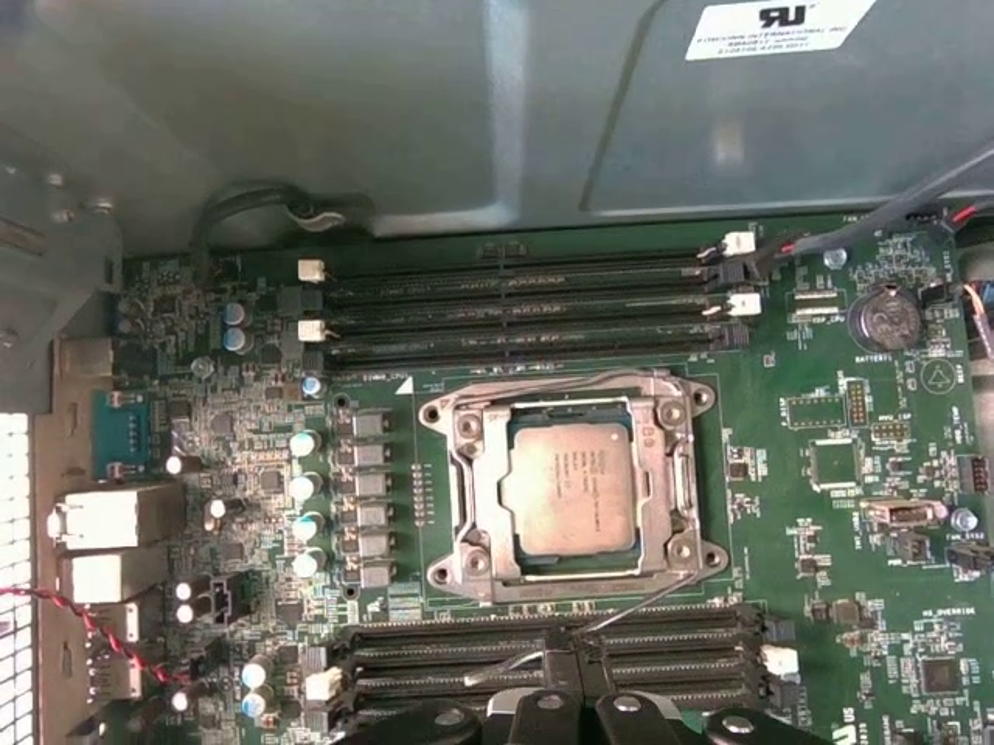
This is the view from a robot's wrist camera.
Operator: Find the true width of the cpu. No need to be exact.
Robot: About 4 cm.
